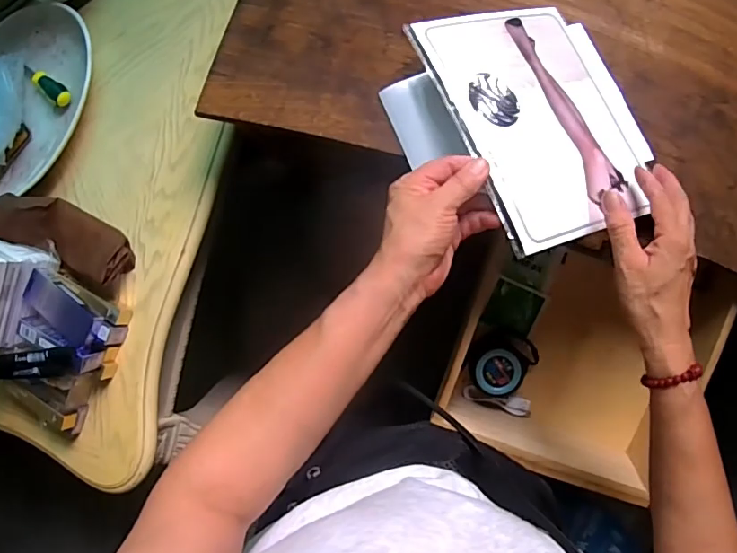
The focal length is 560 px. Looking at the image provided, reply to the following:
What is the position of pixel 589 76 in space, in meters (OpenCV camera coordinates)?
(0.195, -0.184, 0.446)

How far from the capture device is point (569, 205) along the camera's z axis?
0.398 meters

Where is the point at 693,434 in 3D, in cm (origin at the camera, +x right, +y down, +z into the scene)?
(22.7, 10.2, 32.5)

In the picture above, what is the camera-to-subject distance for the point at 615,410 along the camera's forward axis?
591 mm

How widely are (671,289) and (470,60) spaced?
23.6cm

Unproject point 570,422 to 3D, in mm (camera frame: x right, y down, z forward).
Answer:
(237, 166, 600)

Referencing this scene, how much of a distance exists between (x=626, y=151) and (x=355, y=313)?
0.896ft

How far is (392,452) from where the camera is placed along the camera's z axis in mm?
397

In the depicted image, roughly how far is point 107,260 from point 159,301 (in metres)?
0.079

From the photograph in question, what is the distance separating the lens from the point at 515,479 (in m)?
0.395

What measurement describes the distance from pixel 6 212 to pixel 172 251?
241mm

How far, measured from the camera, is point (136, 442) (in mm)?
606

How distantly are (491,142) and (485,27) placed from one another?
12.2 cm

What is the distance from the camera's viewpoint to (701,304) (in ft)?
1.714

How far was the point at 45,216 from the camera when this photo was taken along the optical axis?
606 millimetres

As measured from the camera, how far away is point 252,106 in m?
0.502

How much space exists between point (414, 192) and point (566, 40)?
22.6 centimetres

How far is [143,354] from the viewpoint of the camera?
61.2 centimetres
